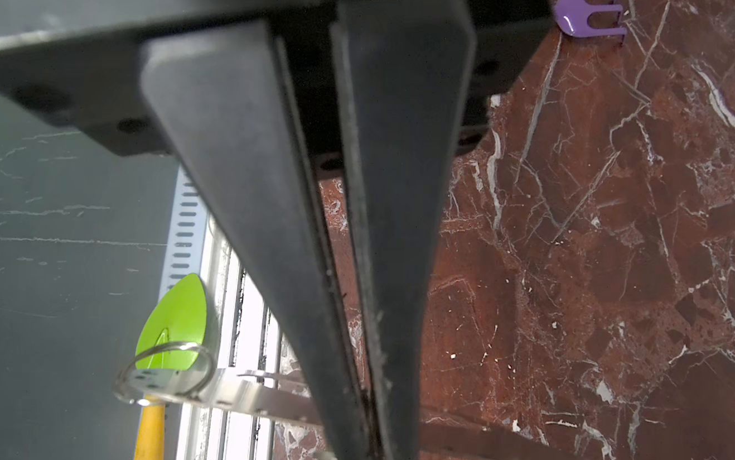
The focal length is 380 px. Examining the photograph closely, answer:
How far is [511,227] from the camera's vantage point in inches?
16.70

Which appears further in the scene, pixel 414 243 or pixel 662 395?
pixel 662 395

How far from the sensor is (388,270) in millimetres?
60

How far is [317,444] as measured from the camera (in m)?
0.357

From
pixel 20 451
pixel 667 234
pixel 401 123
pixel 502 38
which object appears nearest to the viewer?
pixel 401 123

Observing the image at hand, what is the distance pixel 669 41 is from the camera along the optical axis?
0.499 m

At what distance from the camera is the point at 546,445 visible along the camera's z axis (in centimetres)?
35.8

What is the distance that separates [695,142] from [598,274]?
0.207 m

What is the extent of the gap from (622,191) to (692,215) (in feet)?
0.268

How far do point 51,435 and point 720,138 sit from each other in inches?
31.35

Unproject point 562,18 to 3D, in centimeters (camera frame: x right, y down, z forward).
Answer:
(24.2, -24.4, 48.7)

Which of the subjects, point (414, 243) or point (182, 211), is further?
point (182, 211)

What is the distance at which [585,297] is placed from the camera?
0.402 m

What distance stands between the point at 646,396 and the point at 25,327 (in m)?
0.644

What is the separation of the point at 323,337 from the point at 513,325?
1.242ft

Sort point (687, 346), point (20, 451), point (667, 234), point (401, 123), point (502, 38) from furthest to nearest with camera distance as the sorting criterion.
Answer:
point (667, 234)
point (687, 346)
point (20, 451)
point (502, 38)
point (401, 123)

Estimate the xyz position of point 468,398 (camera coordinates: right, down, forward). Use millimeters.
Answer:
(103, 162, 371)

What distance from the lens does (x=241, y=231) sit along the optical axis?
5.7 centimetres

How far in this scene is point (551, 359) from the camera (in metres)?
0.382

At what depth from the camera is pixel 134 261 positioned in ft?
1.343

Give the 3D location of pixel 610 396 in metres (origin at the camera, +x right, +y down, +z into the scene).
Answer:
(0.251, 0.161, 0.372)

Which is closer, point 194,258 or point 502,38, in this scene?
point 502,38

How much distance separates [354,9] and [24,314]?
50.1cm
